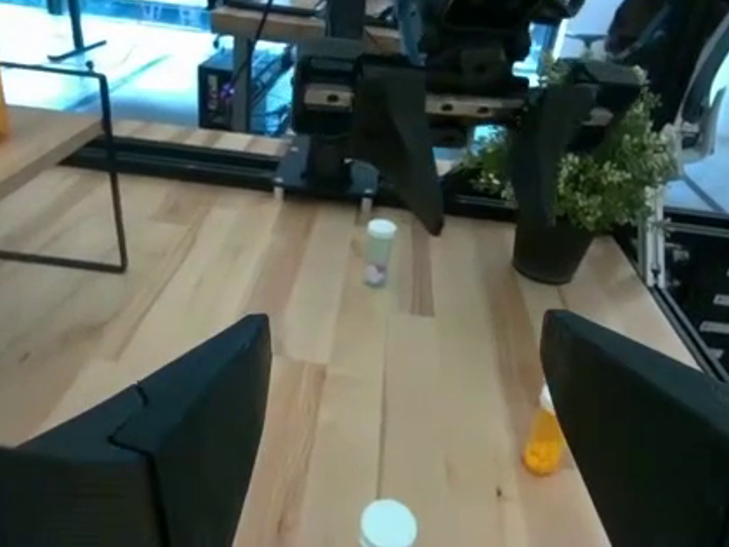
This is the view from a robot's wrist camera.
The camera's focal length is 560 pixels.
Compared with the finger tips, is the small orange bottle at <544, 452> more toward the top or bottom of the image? Bottom
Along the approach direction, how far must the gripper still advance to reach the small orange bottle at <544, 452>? 20cm
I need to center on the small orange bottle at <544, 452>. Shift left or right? Right
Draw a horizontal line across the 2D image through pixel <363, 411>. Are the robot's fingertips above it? Yes
